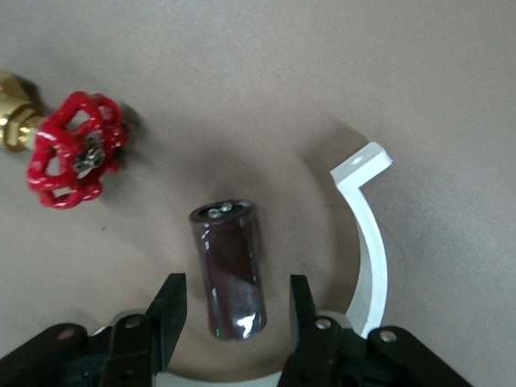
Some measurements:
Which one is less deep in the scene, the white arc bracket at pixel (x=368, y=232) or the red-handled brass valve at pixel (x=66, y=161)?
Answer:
The red-handled brass valve.
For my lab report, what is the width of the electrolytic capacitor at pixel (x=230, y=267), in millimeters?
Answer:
Roughly 26 millimeters.
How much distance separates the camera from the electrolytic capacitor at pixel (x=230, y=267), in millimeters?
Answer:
Roughly 160 millimeters.
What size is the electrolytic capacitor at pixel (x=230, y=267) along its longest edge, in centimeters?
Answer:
Roughly 6.5 centimeters.
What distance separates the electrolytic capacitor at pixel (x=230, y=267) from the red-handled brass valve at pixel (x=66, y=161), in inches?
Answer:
Roughly 3.2 inches.
